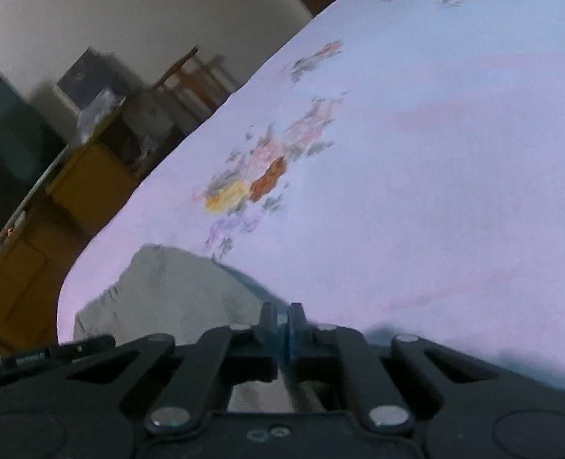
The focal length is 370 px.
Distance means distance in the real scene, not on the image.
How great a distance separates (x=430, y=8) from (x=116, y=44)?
192.0 cm

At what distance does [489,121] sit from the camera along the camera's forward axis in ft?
0.784

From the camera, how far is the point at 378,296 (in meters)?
0.208

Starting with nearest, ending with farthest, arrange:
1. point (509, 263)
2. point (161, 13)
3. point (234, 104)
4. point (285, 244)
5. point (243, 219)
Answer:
point (509, 263) < point (285, 244) < point (243, 219) < point (234, 104) < point (161, 13)

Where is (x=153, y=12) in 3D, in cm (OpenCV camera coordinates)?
(-76.4, -127.5, 182.4)

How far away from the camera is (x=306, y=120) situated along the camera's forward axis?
467 mm

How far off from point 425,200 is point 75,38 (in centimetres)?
219.3

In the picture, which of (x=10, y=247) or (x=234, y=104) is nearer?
(x=234, y=104)

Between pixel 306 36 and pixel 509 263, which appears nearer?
pixel 509 263

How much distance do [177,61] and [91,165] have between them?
2.667 feet

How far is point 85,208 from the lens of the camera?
1.538m

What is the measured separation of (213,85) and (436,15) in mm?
1808

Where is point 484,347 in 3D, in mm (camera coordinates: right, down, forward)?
(92, 54, 145)

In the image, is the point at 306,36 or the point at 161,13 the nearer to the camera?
the point at 306,36

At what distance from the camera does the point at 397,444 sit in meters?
0.051

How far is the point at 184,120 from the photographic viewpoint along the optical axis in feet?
6.655

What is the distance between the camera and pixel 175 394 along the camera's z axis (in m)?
0.064

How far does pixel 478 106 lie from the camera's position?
0.844ft

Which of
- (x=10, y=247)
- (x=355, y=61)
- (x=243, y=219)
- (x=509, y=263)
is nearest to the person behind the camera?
(x=509, y=263)

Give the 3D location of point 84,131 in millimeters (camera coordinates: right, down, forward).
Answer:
(-984, -483, 1611)

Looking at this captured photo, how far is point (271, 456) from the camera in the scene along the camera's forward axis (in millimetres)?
50

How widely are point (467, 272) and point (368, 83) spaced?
1.022 ft

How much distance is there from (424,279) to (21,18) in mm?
2363
